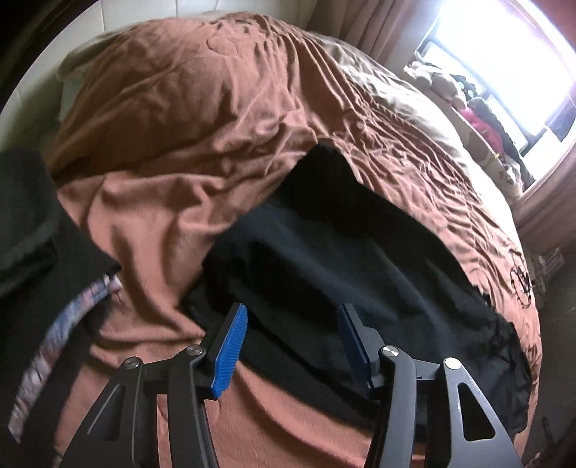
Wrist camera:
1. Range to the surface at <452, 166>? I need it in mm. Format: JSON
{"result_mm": 517}
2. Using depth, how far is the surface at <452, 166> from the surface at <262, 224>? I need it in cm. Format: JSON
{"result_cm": 66.0}
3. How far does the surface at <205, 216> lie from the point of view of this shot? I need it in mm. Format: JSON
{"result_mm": 215}
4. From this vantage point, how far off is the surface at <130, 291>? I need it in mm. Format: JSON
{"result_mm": 153}
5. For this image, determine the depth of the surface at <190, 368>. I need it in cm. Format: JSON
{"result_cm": 6.1}
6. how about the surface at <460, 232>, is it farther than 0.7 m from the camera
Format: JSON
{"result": false}
